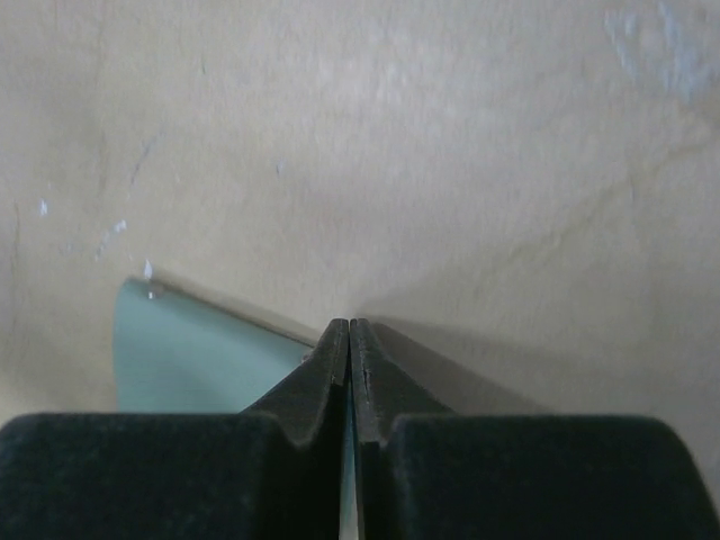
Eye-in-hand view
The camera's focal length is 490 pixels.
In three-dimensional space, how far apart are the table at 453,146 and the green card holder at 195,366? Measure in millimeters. 129
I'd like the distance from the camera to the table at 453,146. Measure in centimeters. 12.6
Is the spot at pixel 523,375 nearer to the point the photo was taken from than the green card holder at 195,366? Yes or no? Yes
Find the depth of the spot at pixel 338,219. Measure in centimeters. 14.8
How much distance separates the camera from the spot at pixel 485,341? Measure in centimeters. 13.4
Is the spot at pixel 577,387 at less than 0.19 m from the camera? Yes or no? Yes
